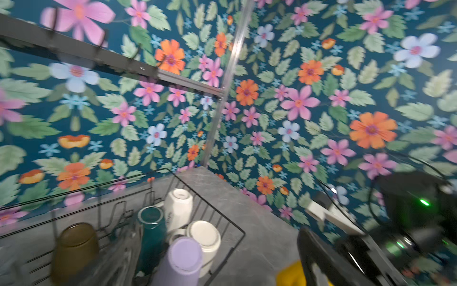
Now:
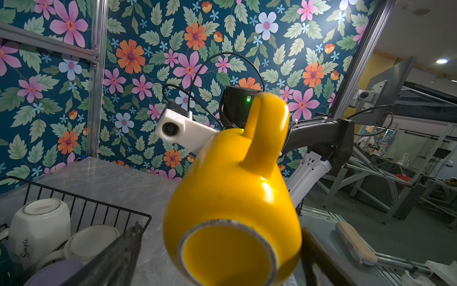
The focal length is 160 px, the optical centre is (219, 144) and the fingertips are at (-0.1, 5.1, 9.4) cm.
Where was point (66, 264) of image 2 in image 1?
[194, 243]
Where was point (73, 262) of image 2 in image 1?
[196, 243]
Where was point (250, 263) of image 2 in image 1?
out of view
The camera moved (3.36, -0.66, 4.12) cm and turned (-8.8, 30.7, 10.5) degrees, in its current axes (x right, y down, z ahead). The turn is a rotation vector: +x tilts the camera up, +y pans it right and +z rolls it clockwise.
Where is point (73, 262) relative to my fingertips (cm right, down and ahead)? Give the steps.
In image 1: (196, 243)
Lens distortion: small
Without the rotation = (196, 243) rotated by (8.8, -30.7, -10.5) degrees = (119, 239)
Shift in x = 119 - 73 = 46 px
Pixels from centre = 119 - 219 = -100 px
Depth = (focal length * move right - pixels from centre * move ahead) / shift = (160 * 3.36 - (-100) * 4.12) / 46 = (537.6 - (-412)) / 46 = 949.6 / 46 = 20.6 cm
Right of the camera: about -18.8 cm
Down from the camera: about 14.2 cm
Offset = (right, down, depth) - fingertips = (-18.8, 14.2, 20.6) - (-0.1, 5.1, 9.4) = (-18.7, 9.1, 11.2) cm
If I closed now, would that point be between the fingertips? no
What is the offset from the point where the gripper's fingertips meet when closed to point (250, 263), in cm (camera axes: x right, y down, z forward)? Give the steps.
In image 1: out of view, so can't triangulate
Depth by eye: about 7.7 cm
Right of the camera: about 1.5 cm
Down from the camera: about 5.4 cm
Offset = (right, down, depth) - fingertips = (1.5, 5.4, 7.7) - (-0.1, 5.1, 9.4) = (1.6, 0.3, -1.7) cm
If I closed now, would that point be between the fingertips? yes
